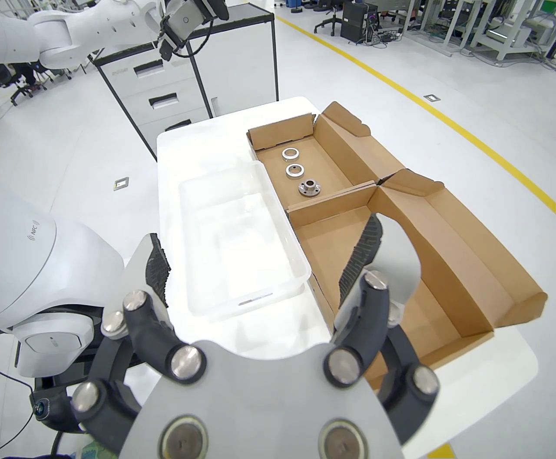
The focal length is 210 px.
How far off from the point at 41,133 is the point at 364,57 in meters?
4.08

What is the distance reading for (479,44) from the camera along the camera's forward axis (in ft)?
8.29

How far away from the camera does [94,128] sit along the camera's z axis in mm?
2126

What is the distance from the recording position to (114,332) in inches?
2.85

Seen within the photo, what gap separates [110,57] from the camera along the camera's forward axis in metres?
0.78

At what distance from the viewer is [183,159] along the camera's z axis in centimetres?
66.8

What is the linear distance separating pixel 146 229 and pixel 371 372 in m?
1.37

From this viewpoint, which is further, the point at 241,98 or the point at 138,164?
the point at 138,164

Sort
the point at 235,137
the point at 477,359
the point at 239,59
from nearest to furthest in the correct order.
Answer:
1. the point at 477,359
2. the point at 235,137
3. the point at 239,59

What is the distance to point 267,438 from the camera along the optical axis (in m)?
0.05

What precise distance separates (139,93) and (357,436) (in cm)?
121.2

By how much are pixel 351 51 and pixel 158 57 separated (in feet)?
9.77

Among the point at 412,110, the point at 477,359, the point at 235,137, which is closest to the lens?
the point at 477,359

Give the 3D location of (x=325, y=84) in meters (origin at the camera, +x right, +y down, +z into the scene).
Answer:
(0.628, -1.514, 2.278)

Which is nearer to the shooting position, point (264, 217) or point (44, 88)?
point (264, 217)

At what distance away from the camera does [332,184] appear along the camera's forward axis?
1.799 ft

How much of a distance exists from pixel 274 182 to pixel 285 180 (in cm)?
3.0

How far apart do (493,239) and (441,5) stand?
4565 millimetres

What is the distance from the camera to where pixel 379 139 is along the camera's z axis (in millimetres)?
1673

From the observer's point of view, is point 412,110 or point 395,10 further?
point 395,10

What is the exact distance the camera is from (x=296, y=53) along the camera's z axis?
287.6cm

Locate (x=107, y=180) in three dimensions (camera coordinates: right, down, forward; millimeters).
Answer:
(-1265, -318, 1621)

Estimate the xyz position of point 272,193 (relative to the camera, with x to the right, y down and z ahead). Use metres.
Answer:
(0.006, -0.056, 0.425)
